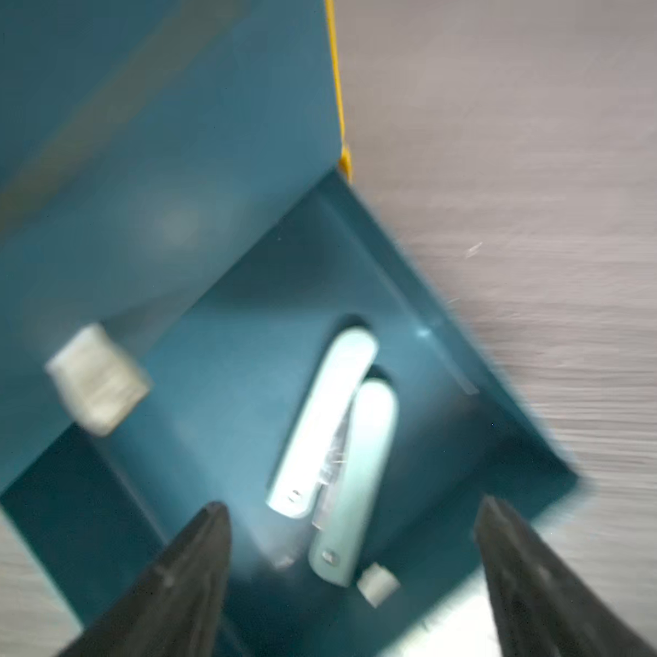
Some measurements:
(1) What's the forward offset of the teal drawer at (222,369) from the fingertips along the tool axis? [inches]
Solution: 4.2
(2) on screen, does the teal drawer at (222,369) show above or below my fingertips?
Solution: above
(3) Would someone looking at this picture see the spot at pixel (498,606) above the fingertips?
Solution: no
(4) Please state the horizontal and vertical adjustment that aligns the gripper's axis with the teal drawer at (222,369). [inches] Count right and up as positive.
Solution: [-2.7, -1.1]
